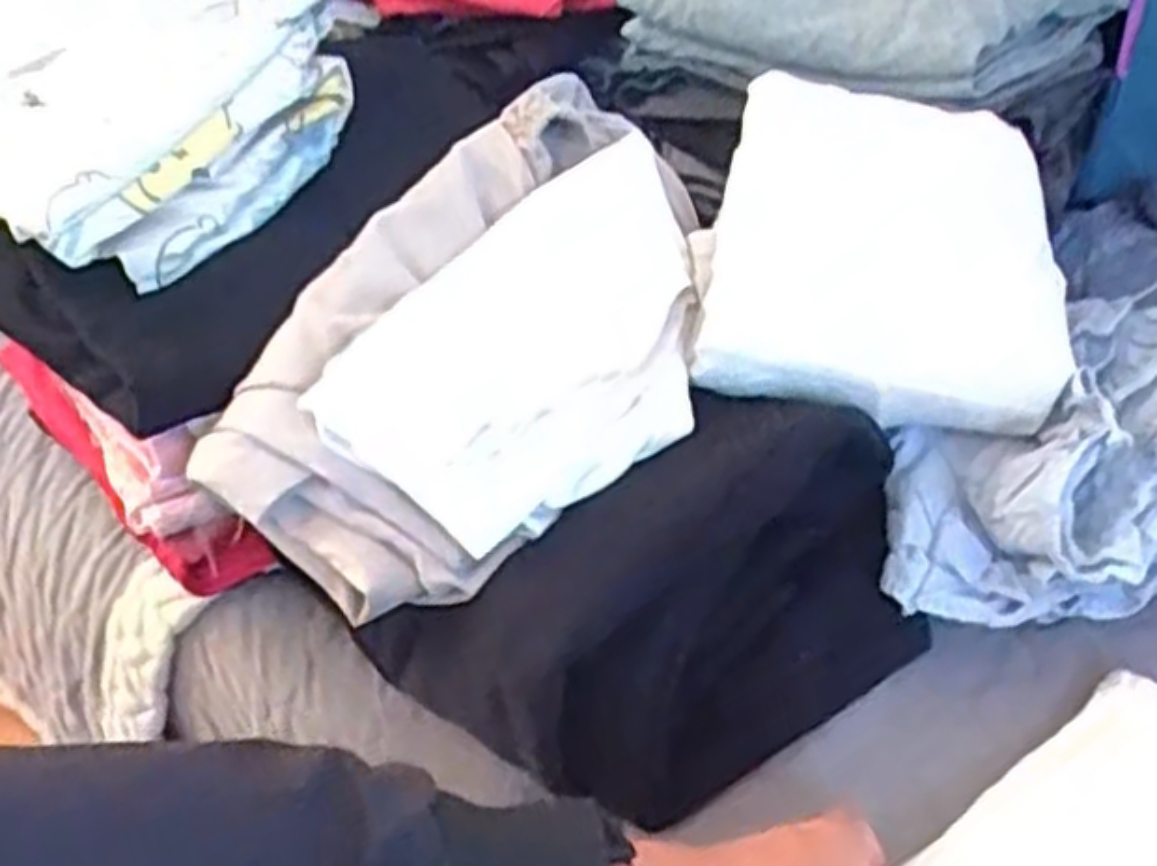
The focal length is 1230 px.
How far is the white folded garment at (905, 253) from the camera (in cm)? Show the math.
Endpoints: (713, 226), (1064, 294)
True size ≈ 16.9 cm
Apparent size = √((1064 − 713)² + (294 − 226)²) = 358 px
Depth = focal length × true size / apparent size = 1230 × 16.9 / 358 = 58.1 cm
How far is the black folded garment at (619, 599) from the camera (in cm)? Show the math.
Endpoints: (466, 730), (884, 435)
True size ≈ 22.6 cm
Apparent size = √((884 − 466)² + (730 − 435)²) = 512 px
Depth = focal length × true size / apparent size = 1230 × 22.6 / 512 = 54.3 cm
